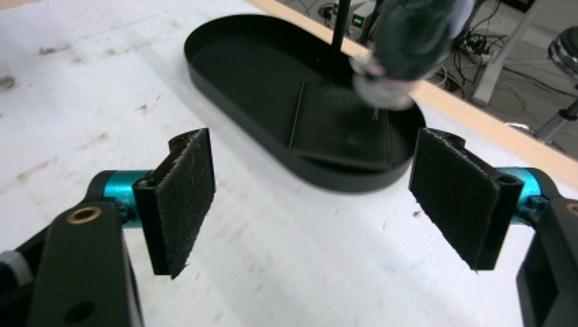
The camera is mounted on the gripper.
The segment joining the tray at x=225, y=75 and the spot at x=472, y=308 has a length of 32.5 cm.
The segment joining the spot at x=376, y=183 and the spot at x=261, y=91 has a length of 16.7 cm.
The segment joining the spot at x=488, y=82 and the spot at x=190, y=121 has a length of 161.1 cm.
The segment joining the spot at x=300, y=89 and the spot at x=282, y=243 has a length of 18.5 cm.
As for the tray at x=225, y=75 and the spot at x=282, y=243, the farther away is the tray at x=225, y=75.
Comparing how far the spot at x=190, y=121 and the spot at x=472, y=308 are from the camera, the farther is the spot at x=190, y=121.
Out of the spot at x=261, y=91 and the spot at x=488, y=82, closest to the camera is the spot at x=261, y=91.
